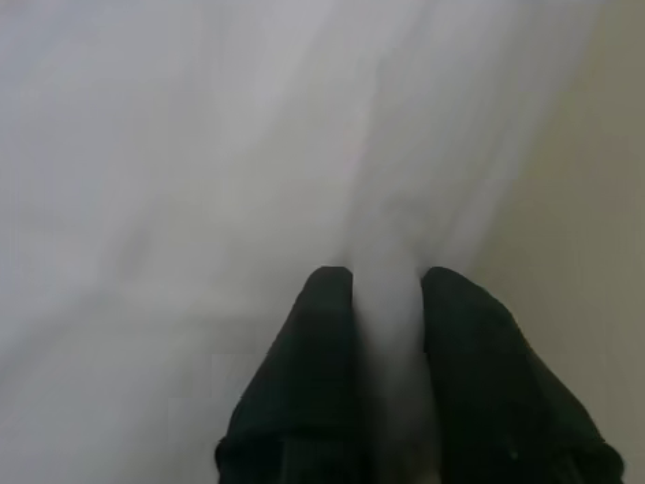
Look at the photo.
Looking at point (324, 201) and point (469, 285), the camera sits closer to point (469, 285).
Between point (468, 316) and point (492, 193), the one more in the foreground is point (468, 316).
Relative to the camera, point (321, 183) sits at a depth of 10.1 cm.
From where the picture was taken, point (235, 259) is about 10.1 cm away.
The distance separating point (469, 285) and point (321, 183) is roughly 3.7 cm.
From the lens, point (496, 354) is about 6.8 cm away.
